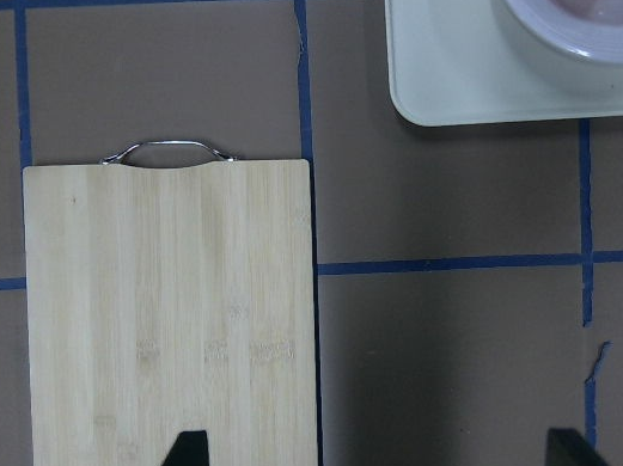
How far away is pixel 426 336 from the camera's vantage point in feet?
1.565

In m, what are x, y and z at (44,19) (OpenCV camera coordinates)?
(-0.221, -0.177, 0.477)

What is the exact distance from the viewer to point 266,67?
47.2 cm

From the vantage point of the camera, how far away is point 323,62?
0.470 m

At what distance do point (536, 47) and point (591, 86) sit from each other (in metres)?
0.057

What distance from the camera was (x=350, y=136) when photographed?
47.3 centimetres

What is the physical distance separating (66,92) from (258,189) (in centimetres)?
18.1

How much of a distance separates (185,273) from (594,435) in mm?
378

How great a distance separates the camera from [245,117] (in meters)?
0.476

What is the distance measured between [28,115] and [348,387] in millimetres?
357

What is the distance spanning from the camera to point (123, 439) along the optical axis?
47.3 cm

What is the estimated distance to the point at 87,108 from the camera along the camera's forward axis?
0.480 meters

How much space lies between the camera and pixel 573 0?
453mm

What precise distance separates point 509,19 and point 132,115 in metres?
0.326

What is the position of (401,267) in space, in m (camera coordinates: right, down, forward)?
(0.077, 0.029, 0.477)

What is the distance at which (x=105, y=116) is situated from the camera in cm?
48.0

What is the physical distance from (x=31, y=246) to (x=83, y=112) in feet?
0.397

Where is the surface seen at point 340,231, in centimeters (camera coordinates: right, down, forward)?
(2.5, -0.2, 47.8)
